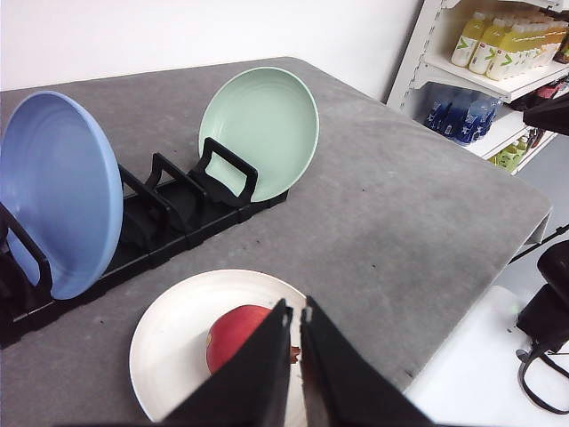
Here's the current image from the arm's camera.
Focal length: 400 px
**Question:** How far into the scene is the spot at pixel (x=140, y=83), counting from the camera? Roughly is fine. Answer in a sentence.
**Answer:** Along the camera's viewing axis, the spot at pixel (x=140, y=83) is 0.88 m out.

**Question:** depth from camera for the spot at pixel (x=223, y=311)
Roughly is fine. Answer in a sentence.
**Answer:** Measured from the camera, the spot at pixel (x=223, y=311) is 0.45 m away.

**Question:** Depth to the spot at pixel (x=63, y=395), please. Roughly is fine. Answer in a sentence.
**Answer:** Seen from the camera, the spot at pixel (x=63, y=395) lies at a depth of 0.36 m.

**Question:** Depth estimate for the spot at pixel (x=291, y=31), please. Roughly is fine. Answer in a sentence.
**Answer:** The spot at pixel (x=291, y=31) is at a depth of 1.21 m.

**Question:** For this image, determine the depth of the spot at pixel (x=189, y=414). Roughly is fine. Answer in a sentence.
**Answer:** The camera depth at the spot at pixel (x=189, y=414) is 0.07 m.

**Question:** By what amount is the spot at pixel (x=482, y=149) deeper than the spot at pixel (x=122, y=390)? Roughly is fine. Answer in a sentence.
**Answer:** Measured from the camera, the spot at pixel (x=482, y=149) sits behind the spot at pixel (x=122, y=390) by 1.53 m.

